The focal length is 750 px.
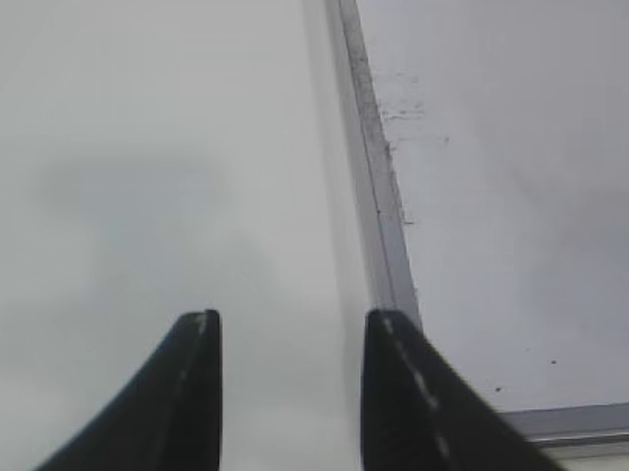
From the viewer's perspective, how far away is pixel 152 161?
0.40 meters

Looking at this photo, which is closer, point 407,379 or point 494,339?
point 407,379

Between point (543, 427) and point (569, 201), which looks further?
point (569, 201)

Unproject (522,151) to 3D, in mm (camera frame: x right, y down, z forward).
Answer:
(107, -44, 392)

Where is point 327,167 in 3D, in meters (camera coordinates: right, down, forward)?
(0.007, -0.035, 0.394)

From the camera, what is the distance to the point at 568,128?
0.40 metres

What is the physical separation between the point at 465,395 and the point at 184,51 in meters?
0.38

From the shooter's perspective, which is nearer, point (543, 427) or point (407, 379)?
point (407, 379)

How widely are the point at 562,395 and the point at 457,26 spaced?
0.737 feet

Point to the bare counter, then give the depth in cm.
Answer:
(63, 131), 40.7 cm

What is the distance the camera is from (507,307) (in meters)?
0.34

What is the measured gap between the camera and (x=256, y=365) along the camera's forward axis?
1.097ft

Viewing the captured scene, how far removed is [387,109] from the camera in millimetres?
408

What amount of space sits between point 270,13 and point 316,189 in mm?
140

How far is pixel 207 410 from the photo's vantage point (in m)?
0.10

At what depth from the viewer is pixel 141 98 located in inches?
16.56

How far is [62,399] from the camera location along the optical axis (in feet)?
1.07

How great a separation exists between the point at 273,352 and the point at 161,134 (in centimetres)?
14.2
